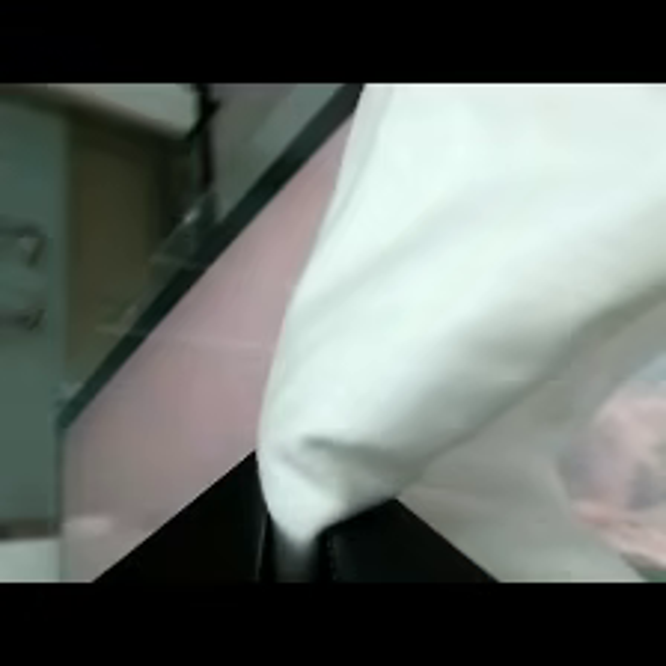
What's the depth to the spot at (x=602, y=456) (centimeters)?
approx. 49.3 cm

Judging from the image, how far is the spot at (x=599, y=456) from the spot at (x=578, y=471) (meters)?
approx. 0.020 m

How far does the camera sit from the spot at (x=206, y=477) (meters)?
approx. 0.923 m

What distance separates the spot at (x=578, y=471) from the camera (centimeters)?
approx. 50.6 cm

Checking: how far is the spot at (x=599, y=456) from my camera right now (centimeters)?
approx. 49.5 cm

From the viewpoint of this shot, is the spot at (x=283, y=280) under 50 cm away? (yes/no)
no

